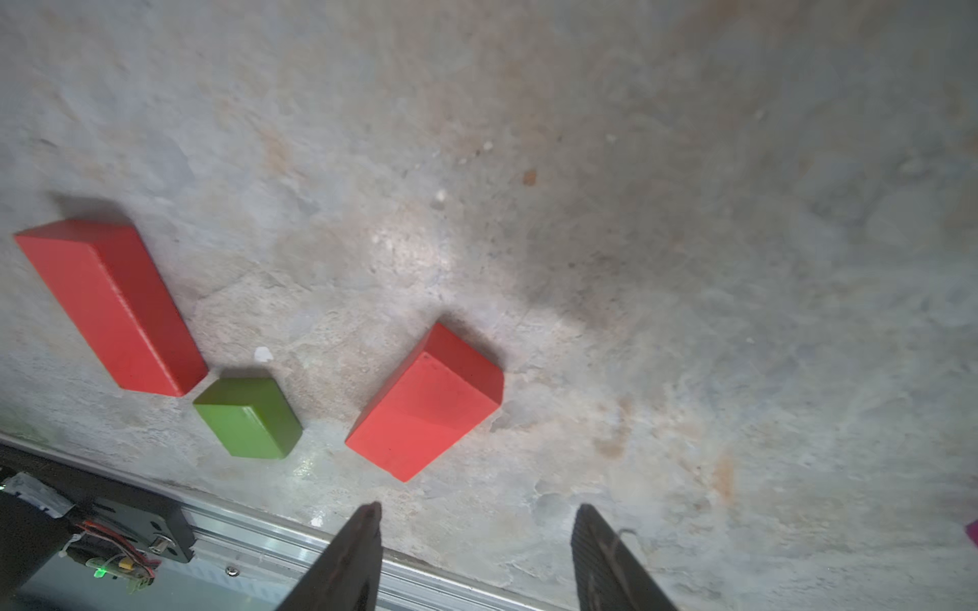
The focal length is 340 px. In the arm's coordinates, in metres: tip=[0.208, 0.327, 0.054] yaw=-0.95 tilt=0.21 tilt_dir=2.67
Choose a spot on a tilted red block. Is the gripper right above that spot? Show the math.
Tilted red block: pixel (424, 408)
Going straight down, the gripper lands at: (499, 400)
Gap right in the image ≈ -0.024 m
Gap up in the image ≈ 0.007 m (measured parallel to the ground, though from here the point appears below the landing spot)
Image right, in the arm's axes = (cos(yaw), sin(yaw)) = (cos(-0.95), sin(-0.95)) = (0.582, -0.813)
Image up, in the arm's axes = (-sin(yaw), cos(yaw)) = (0.813, 0.582)
Move = gap right × image right + gap up × image up = -0.024 × (0.582, -0.813) + 0.007 × (0.813, 0.582) = (-0.008, 0.024) m
Goal = tip + move = (0.208, 0.327) + (-0.008, 0.024) = (0.200, 0.351) m
Length of the move = √((-0.008)² + 0.024²) = 0.025 m
Lined up (within 0.02 m)? 0.025 ≥ 0.02, so no
